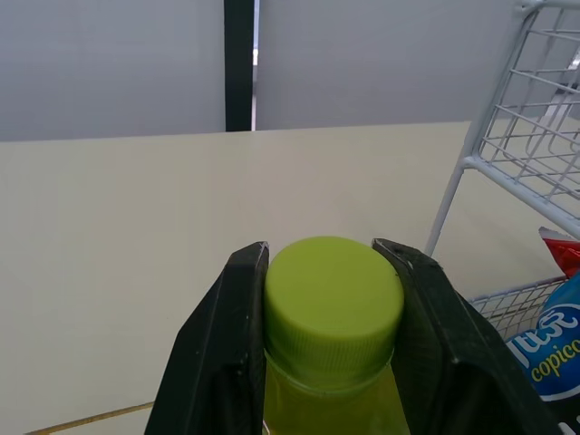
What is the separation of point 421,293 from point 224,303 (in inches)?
1.51

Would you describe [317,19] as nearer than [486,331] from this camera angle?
No

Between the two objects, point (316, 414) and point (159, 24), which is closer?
point (316, 414)

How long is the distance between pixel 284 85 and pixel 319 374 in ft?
2.25

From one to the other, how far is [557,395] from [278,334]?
14.0 centimetres

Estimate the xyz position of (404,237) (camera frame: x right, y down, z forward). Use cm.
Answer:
(11.0, 1.7, 34.6)

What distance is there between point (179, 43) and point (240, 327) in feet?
2.07

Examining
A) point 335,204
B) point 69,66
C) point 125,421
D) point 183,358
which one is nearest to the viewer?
point 183,358

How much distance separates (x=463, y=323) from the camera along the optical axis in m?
0.06

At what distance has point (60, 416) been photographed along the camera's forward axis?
19.8 cm

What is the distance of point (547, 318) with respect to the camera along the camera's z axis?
168 millimetres

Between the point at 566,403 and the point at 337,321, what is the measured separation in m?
0.14

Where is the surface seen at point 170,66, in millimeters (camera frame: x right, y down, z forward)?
(-204, -261, 597)

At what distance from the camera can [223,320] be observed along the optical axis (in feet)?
0.21

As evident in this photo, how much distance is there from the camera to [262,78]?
2.212 ft

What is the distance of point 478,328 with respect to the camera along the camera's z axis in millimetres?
62

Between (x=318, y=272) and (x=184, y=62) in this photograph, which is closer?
(x=318, y=272)

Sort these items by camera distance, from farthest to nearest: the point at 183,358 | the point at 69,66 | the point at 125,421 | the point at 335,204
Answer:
the point at 69,66
the point at 335,204
the point at 125,421
the point at 183,358

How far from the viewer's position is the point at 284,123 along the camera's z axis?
73.7 cm

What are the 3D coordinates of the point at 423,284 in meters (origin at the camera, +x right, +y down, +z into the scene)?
(0.027, 0.013, 0.072)

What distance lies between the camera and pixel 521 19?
14.0cm

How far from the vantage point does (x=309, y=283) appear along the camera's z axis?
0.255 feet

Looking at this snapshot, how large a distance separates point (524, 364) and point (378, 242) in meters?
0.12
